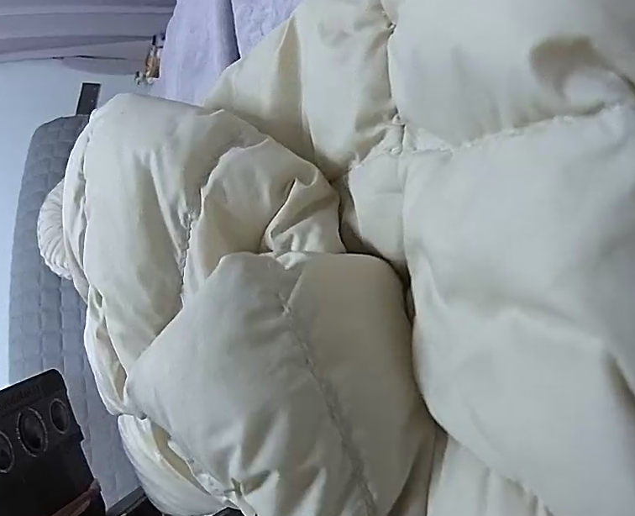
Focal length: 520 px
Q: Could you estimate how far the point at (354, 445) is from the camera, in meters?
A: 0.079 meters.
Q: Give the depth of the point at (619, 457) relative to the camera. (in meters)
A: 0.047 meters.
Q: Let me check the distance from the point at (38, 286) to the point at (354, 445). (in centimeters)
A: 173.6 centimeters.
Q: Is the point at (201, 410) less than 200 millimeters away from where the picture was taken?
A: Yes.
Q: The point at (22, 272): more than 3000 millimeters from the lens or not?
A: No.
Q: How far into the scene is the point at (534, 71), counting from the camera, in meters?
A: 0.059 meters.
